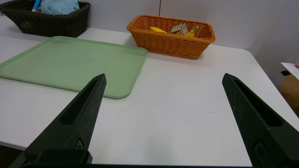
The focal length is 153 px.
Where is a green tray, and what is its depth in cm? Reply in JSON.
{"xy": [70, 63], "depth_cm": 45.9}
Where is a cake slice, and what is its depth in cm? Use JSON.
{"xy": [178, 29], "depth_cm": 55.7}
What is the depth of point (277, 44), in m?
1.307
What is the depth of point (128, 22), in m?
0.671
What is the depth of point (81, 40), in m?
0.576
